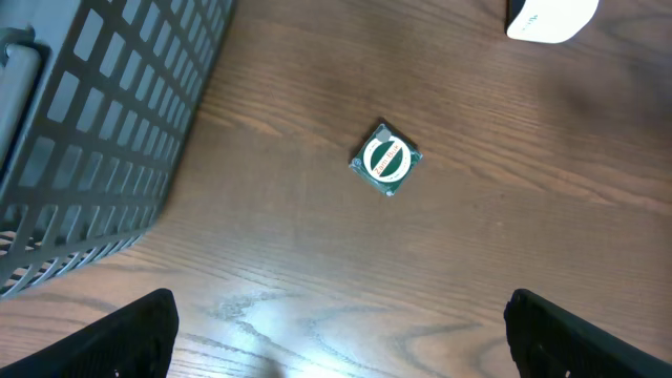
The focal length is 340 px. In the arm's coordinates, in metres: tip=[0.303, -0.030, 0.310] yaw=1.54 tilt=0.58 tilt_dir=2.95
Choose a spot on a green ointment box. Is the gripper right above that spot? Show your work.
Green ointment box: pixel (383, 163)
Going straight down, the gripper lands at: (309, 246)
Error right in the image: about 0.085 m
Error up in the image: about 0.099 m
Image right, in the arm's axes = (cos(yaw), sin(yaw)) = (cos(1.54), sin(1.54)) = (0.031, 1.000)
Image up, in the arm's axes = (-sin(yaw), cos(yaw)) = (-1.000, 0.031)
Move = error right * image right + error up * image up = 0.085 * (0.031, 1.000) + 0.099 * (-1.000, 0.031) = (-0.096, 0.088) m
Target = tip + move = (0.303, -0.030) + (-0.096, 0.088) = (0.207, 0.058) m
Length of the move = sqrt((-0.096)^2 + 0.088^2) = 0.130 m
Lined up (within 0.02 m)? 0.130 >= 0.02, so no
